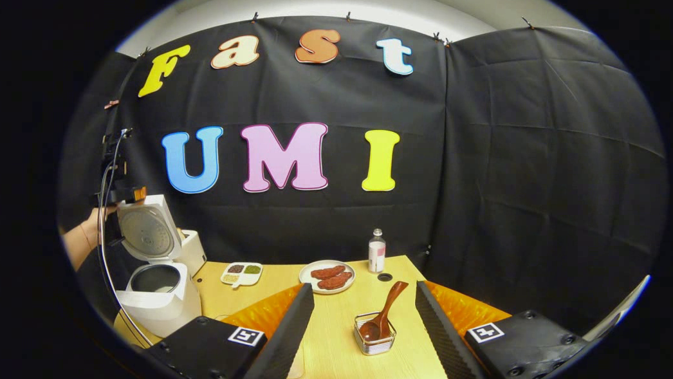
From the camera's viewpoint, is the spot at pixel column 418, row 221 closer in than the spot at pixel column 215, row 139? Answer yes or no.

no

what depth is the spot at pixel column 458, row 160 at
Use a full sentence.

The camera sees the spot at pixel column 458, row 160 at a depth of 0.902m.

How far into the scene is the spot at pixel column 279, row 62, counting from the camera? Use a full sentence.

The distance between the camera and the spot at pixel column 279, row 62 comes out to 0.733m.

Determine the distance from the spot at pixel column 458, row 160 to the spot at pixel column 337, row 123. Use a full sentence.

The spot at pixel column 458, row 160 and the spot at pixel column 337, row 123 sit about 0.633m from each other.

Estimate how far from the lens the spot at pixel column 394, row 141 is. Use a full sentence.

The distance from the camera to the spot at pixel column 394, row 141 is 0.914m.

